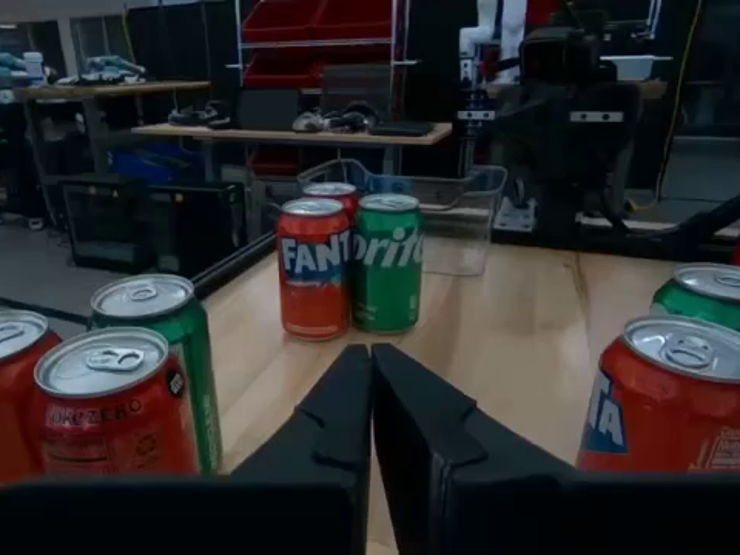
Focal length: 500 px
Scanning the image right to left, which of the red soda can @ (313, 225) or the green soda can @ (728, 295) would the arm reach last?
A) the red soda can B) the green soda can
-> A
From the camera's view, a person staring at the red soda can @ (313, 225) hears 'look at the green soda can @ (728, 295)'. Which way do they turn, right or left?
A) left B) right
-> B
